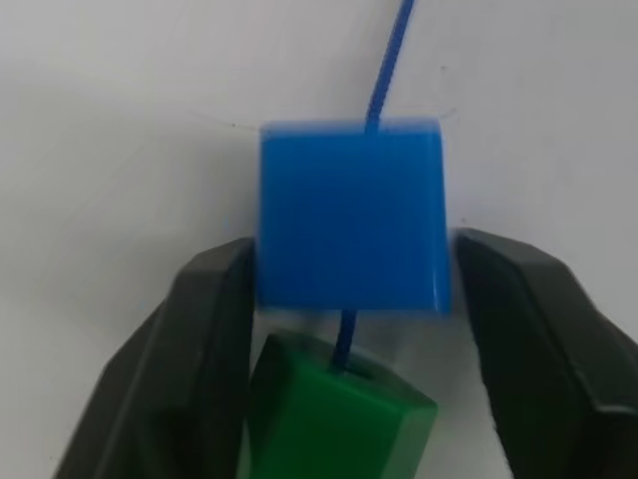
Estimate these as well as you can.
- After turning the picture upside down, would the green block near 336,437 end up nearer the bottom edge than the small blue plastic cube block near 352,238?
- no
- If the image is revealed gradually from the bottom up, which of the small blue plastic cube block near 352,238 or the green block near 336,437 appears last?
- the small blue plastic cube block
